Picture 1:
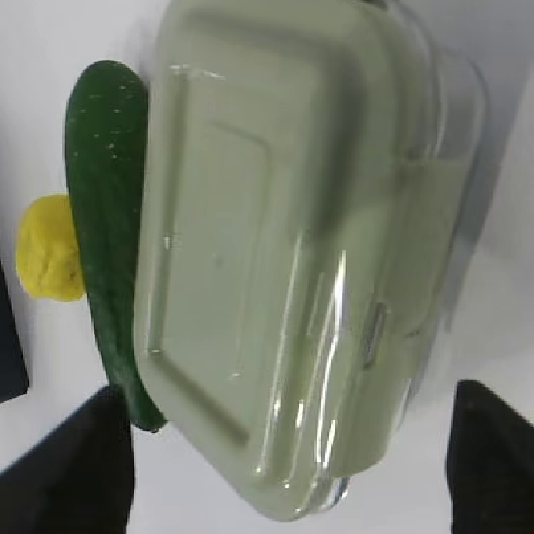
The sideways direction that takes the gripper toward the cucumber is left.
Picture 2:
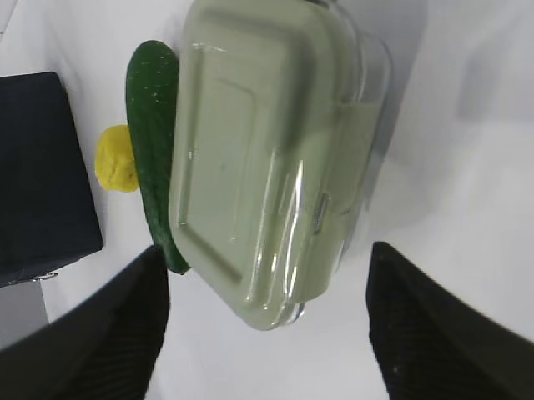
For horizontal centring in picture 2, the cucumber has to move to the right.
